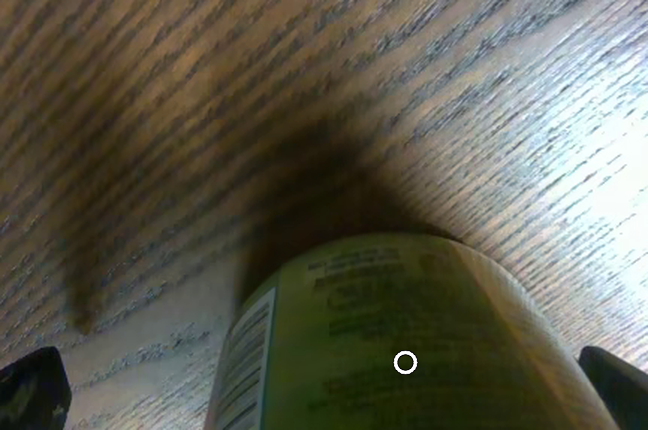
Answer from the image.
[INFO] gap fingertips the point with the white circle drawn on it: 1.6 in
